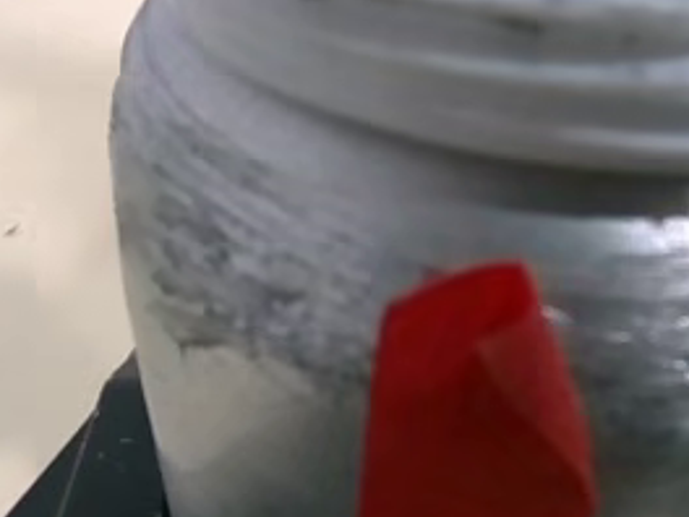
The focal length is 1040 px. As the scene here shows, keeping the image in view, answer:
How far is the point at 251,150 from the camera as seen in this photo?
54mm

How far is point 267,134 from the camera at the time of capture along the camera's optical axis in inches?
2.11

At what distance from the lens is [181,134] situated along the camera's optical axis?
0.184 ft

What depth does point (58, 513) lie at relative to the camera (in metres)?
0.066

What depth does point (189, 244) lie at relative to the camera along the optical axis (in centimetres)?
5.6

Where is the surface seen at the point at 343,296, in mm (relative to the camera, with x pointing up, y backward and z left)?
(-2, -53, 0)

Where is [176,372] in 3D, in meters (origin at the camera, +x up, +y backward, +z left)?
(-0.006, -0.057, 0.009)

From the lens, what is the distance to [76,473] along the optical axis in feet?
0.226

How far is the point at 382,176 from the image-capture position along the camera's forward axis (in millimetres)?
52

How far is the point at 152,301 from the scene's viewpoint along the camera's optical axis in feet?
0.190

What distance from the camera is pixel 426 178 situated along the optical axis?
5.2 centimetres

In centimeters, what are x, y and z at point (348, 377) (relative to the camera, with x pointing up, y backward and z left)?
(-0.6, -5.3, 0.0)
